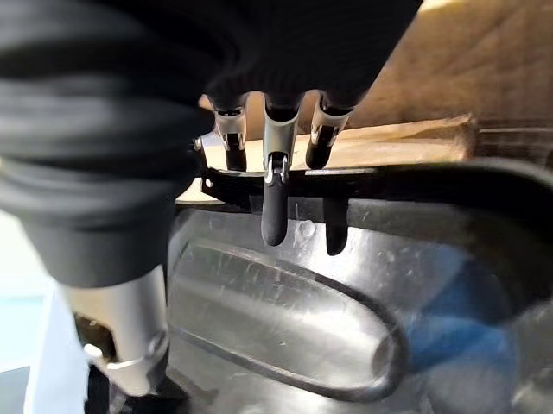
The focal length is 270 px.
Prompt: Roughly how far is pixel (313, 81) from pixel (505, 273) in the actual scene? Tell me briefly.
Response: Pixel (313, 81) and pixel (505, 273) sit about 11.4 centimeters from each other.

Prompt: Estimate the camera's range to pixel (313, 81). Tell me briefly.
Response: Relative to the camera, pixel (313, 81) sits at a depth of 7.3 centimeters.

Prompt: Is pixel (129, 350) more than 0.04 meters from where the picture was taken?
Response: Yes.

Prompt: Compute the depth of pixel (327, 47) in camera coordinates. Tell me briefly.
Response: From the viewpoint of this photo, pixel (327, 47) is 6.1 centimeters away.

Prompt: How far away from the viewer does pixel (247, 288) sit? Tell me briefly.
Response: Pixel (247, 288) is at a depth of 18.6 centimeters.

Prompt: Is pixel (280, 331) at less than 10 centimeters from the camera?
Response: No.

